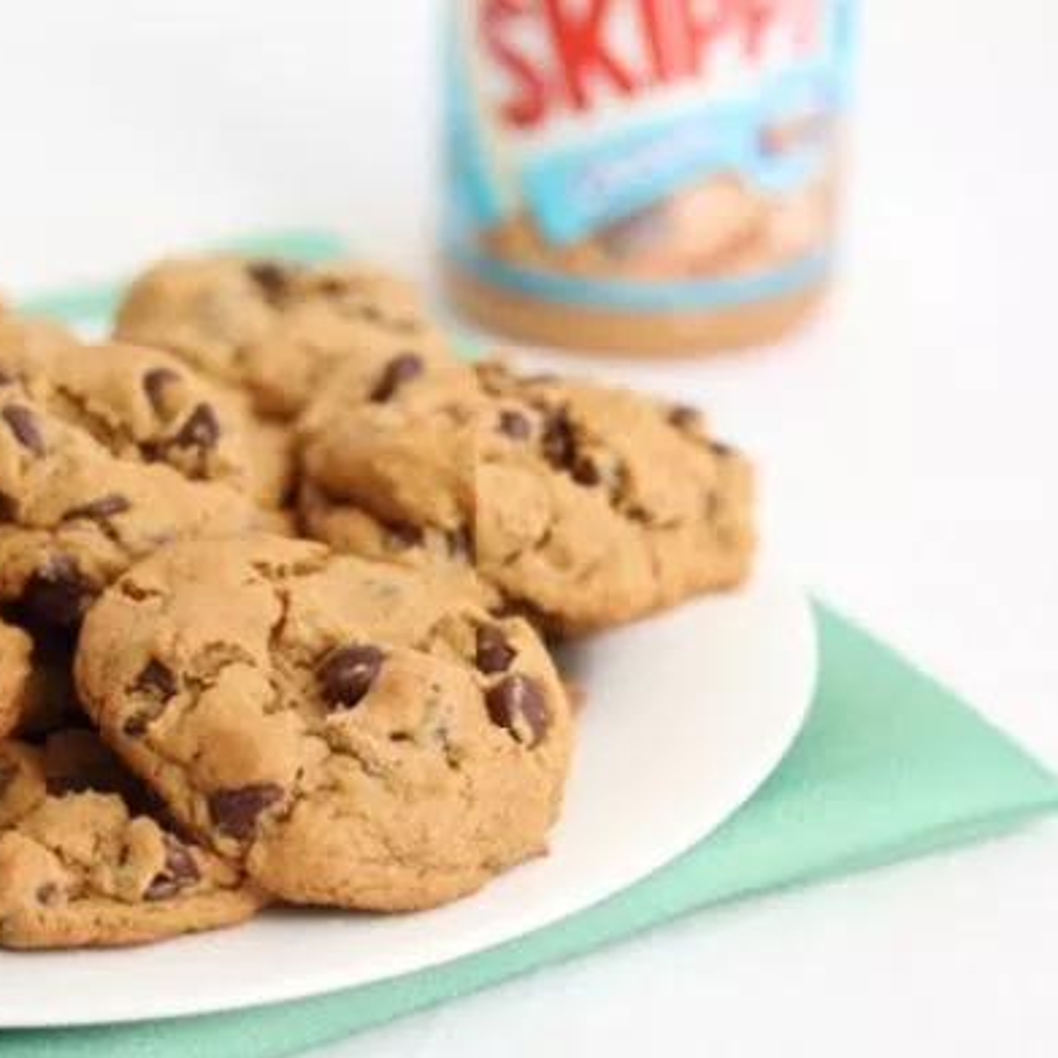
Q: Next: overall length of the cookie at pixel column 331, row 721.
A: around 73 millimeters
